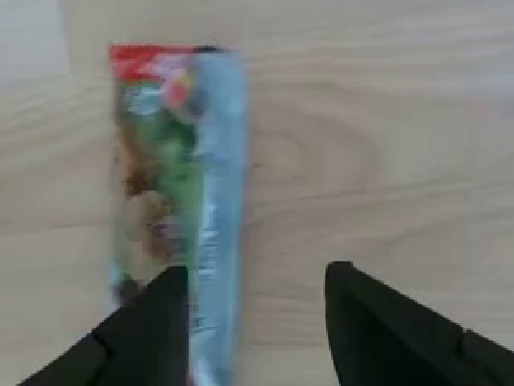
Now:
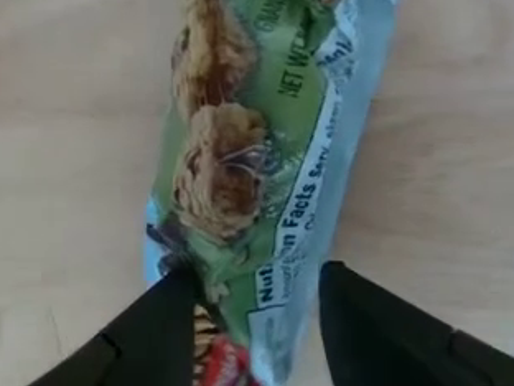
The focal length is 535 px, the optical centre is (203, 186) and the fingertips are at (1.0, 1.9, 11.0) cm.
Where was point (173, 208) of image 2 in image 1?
[124, 270]
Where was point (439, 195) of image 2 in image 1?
[291, 265]
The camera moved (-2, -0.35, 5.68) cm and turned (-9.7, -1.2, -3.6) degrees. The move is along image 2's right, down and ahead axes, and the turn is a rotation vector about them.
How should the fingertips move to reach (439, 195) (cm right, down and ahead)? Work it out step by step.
Same point in image 1: (291, 265)
Lens distortion: small
With the camera's turn undone = (291, 265) rotated by (9.7, 1.2, 3.6) degrees = (299, 180)
Disparity in x = 299 - 439 = -140 px
Pixels from centre = 299 - 203 = 96 px
Depth = (focal length * move right - pixels from centre * move ahead) / disparity = (535 * (-2) - 96 * 5.68) / (-140) = (-1070 - 545.28) / (-140) = -1615.28 / (-140) = 11.5 cm
Right of the camera = (x - centre x) * depth / focal length = (439 - 203) * 11.5 / 535 = 5.1 cm
Down from the camera = (y - centre y) * depth / focal length = (195 - 186) * 11.5 / 535 = 0.2 cm
Offset = (right, down, depth) - fingertips = (5.1, 0.2, 11.5) - (1.0, 1.9, 11.0) = (4.1, -1.7, 0.5) cm
Would the fingertips close on that exact spot? maybe
